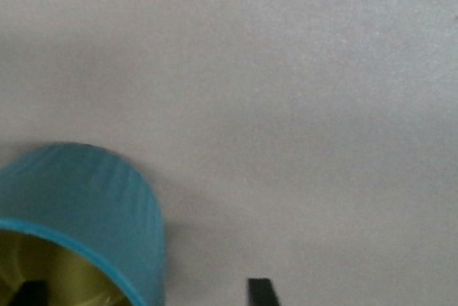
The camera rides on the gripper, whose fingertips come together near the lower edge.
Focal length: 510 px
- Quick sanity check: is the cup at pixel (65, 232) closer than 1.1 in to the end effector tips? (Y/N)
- N.
